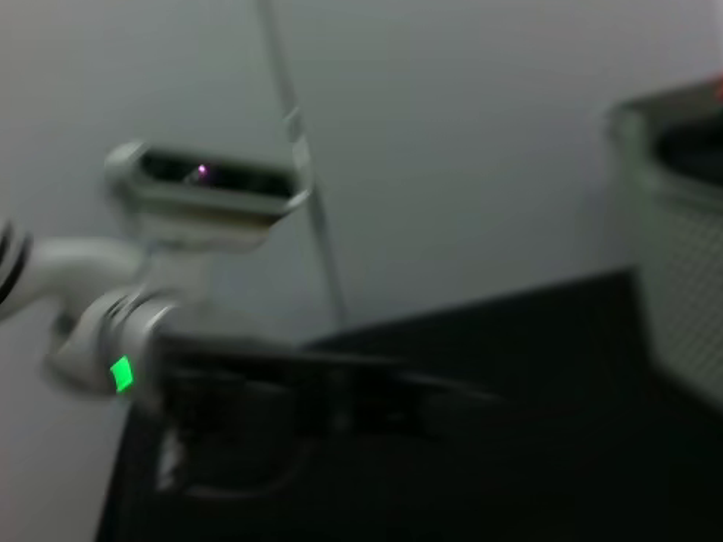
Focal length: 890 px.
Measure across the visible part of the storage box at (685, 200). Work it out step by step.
True span ≈ 20.4 cm
Edges: (685, 85), (685, 387)
Apparent span = 387 - 85 = 302 px
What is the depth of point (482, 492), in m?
0.53
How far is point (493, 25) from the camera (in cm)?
75.2
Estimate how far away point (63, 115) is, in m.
0.72
